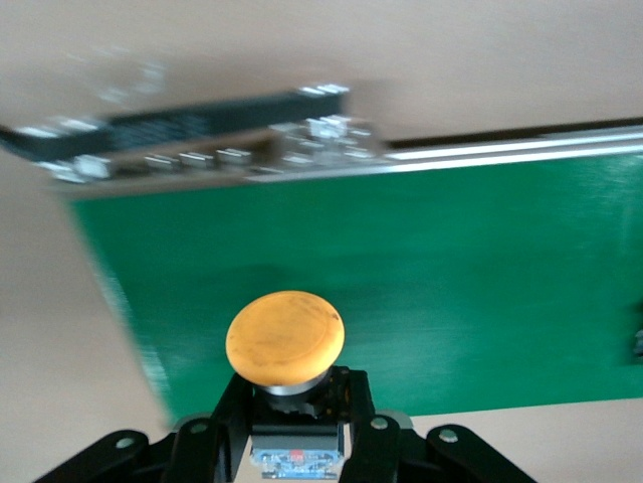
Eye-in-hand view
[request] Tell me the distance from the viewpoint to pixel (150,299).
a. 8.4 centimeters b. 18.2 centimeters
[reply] b. 18.2 centimeters
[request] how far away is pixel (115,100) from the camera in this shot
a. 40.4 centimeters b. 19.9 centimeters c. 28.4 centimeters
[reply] b. 19.9 centimeters
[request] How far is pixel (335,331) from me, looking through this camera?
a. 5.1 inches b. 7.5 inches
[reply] a. 5.1 inches
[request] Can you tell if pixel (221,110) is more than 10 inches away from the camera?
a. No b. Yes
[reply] a. No
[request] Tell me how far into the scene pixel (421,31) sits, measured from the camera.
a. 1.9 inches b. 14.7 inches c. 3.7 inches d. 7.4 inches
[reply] d. 7.4 inches
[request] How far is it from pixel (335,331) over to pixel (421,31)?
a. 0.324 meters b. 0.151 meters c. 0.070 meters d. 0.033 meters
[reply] b. 0.151 meters
